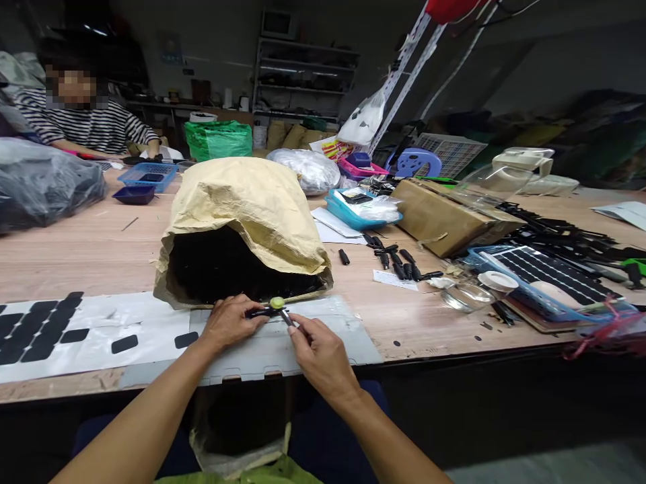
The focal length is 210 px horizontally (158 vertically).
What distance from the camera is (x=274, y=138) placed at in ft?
11.378

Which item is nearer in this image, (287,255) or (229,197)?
(229,197)

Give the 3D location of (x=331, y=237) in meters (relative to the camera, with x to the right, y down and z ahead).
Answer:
(0.021, -0.018, 0.746)

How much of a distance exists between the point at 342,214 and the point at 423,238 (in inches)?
10.79

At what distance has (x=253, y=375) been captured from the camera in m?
0.319

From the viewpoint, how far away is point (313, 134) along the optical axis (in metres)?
2.879

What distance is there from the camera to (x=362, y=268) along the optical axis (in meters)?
0.652

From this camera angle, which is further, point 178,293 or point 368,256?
point 368,256

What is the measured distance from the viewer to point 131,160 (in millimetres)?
825

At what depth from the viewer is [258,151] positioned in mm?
3733

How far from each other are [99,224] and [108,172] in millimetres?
548

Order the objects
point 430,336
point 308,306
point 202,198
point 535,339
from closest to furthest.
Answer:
point 202,198, point 308,306, point 430,336, point 535,339

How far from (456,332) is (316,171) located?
2.574ft

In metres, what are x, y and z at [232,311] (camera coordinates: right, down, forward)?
(-0.157, 0.162, 0.340)

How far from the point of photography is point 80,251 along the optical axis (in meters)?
0.377

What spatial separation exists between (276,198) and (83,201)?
0.678 meters

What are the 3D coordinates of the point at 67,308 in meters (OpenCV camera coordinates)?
(-0.488, 0.176, 0.284)

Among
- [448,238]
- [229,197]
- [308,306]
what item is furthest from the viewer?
[448,238]

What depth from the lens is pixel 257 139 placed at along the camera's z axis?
11.806 feet

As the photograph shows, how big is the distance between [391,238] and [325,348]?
61.2 cm

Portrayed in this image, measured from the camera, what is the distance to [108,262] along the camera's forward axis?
1.247 ft

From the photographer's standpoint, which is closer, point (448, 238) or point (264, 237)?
point (264, 237)

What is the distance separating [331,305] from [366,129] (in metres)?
1.145
